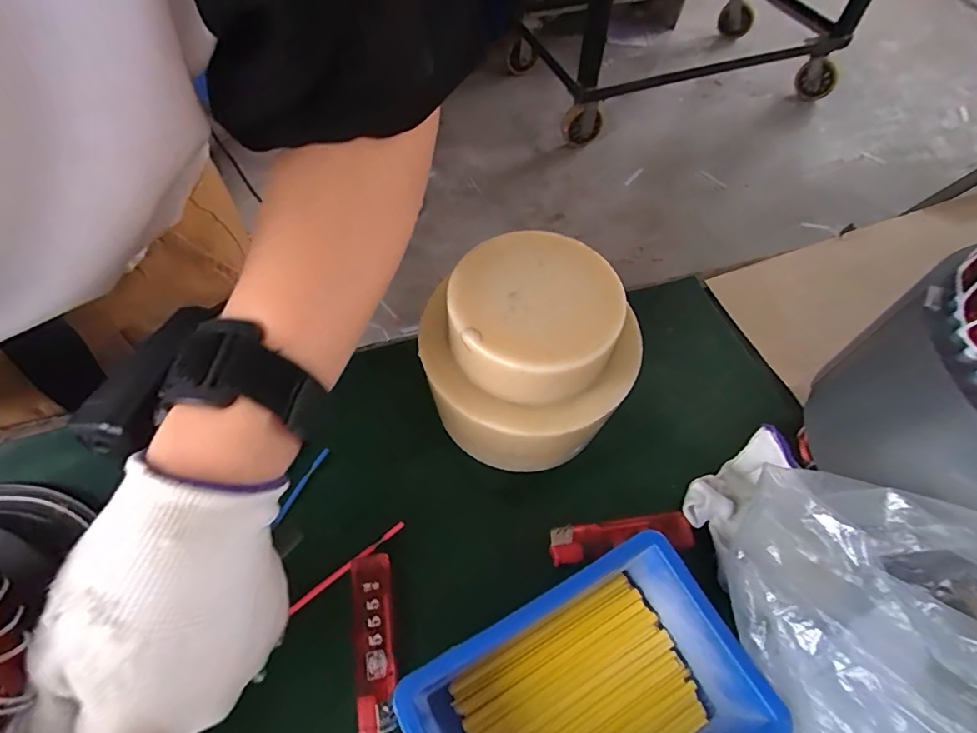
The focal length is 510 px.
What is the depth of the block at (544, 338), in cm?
26.8
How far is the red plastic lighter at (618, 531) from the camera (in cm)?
29.7
